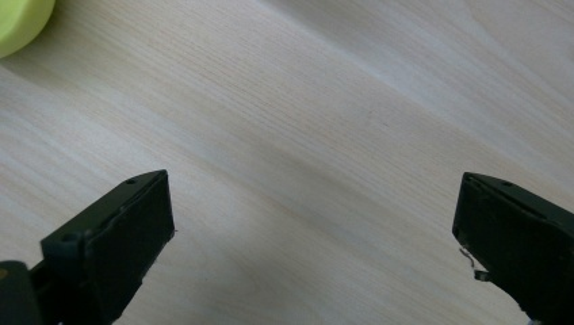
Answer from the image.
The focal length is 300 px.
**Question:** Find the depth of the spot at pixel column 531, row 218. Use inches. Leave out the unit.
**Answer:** 2.5

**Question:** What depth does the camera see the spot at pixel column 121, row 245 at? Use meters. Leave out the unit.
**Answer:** 0.067

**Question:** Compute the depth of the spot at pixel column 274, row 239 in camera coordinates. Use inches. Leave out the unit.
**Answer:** 6.1

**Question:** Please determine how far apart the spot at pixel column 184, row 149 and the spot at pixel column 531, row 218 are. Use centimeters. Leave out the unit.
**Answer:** 13.8

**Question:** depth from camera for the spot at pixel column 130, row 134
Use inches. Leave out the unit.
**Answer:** 5.9

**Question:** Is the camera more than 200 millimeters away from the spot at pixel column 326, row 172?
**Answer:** no

